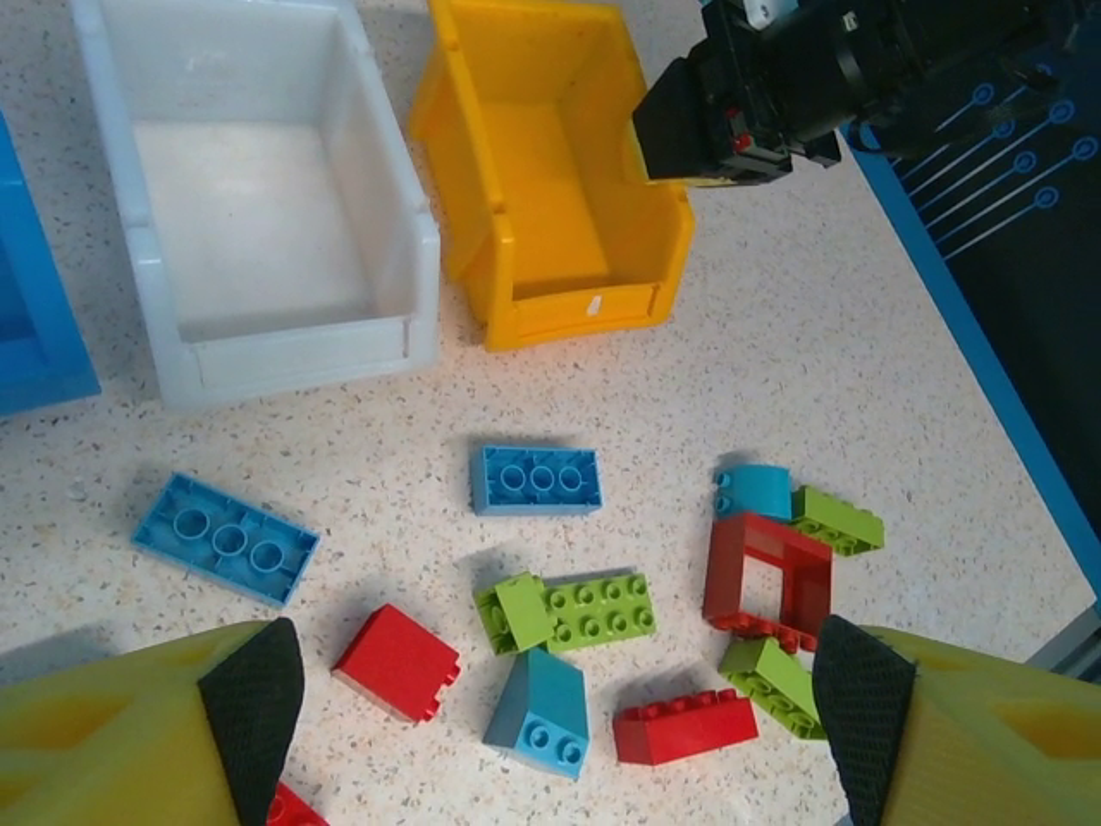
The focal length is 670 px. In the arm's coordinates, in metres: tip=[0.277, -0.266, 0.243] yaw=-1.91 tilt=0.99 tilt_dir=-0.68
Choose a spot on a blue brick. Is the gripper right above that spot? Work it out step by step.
Blue brick: at (513, 480)
Where the gripper would land: (316, 701)
Gap right in the picture ≈ 0.078 m
Gap up in the picture ≈ 0.105 m
Picture right, in the arm's axes = (cos(yaw), sin(yaw)) = (cos(-1.91), sin(-1.91)) = (-0.333, -0.943)
Picture up, in the arm's axes = (-sin(yaw), cos(yaw)) = (0.943, -0.333)
Move = gap right * picture right + gap up * picture up = 0.078 * (-0.333, -0.943) + 0.105 * (0.943, -0.333) = (0.073, -0.109) m
New position = tip + move = (0.277, -0.266) + (0.073, -0.109) = (0.350, -0.375) m
Distance to move = sqrt(0.073^2 + (-0.109)^2) = 0.131 m
Lined up (within 0.02 m)? 0.131 >= 0.02, so no
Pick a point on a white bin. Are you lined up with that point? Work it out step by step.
White bin: at (281, 228)
Where the gripper would land: (316, 701)
Gap right in the picture ≈ -0.053 m
Gap up in the picture ≈ 0.228 m
Picture right, in the arm's axes = (cos(yaw), sin(yaw)) = (cos(-1.91), sin(-1.91)) = (-0.333, -0.943)
Picture up, in the arm's axes = (-sin(yaw), cos(yaw)) = (0.943, -0.333)
Move = gap right * picture right + gap up * picture up = -0.053 * (-0.333, -0.943) + 0.228 * (0.943, -0.333) = (0.233, -0.026) m
New position = tip + move = (0.277, -0.266) + (0.233, -0.026) = (0.510, -0.292) m
Distance to move = sqrt(0.233^2 + (-0.026)^2) = 0.234 m
Lined up (within 0.02 m)? 0.234 >= 0.02, so no
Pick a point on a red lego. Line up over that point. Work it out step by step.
Red lego: at (396, 661)
Where the gripper would land: (316, 701)
Gap right in the picture ≈ 0.024 m
Gap up in the picture ≈ 0.015 m
Picture right, in the arm's axes = (cos(yaw), sin(yaw)) = (cos(-1.91), sin(-1.91)) = (-0.333, -0.943)
Picture up, in the arm's axes = (-sin(yaw), cos(yaw)) = (0.943, -0.333)
Move = gap right * picture right + gap up * picture up = 0.024 * (-0.333, -0.943) + 0.015 * (0.943, -0.333) = (0.006, -0.028) m
New position = tip + move = (0.277, -0.266) + (0.006, -0.028) = (0.283, -0.294) m
Distance to move = sqrt(0.006^2 + (-0.028)^2) = 0.029 m
Lined up already (within 0.02 m)? 0.029 >= 0.02, so no
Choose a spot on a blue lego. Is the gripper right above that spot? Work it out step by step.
Blue lego: at (196, 525)
Where the gripper would land: (316, 701)
Gap right in the picture ≈ -0.059 m
Gap up in the picture ≈ 0.064 m
Picture right, in the arm's axes = (cos(yaw), sin(yaw)) = (cos(-1.91), sin(-1.91)) = (-0.333, -0.943)
Picture up, in the arm's axes = (-sin(yaw), cos(yaw)) = (0.943, -0.333)
Move = gap right * picture right + gap up * picture up = -0.059 * (-0.333, -0.943) + 0.064 * (0.943, -0.333) = (0.080, 0.034) m
New position = tip + move = (0.277, -0.266) + (0.080, 0.034) = (0.357, -0.232) m
Distance to move = sqrt(0.080^2 + 0.034^2) = 0.087 m
Lined up (within 0.02 m)? 0.087 >= 0.02, so no
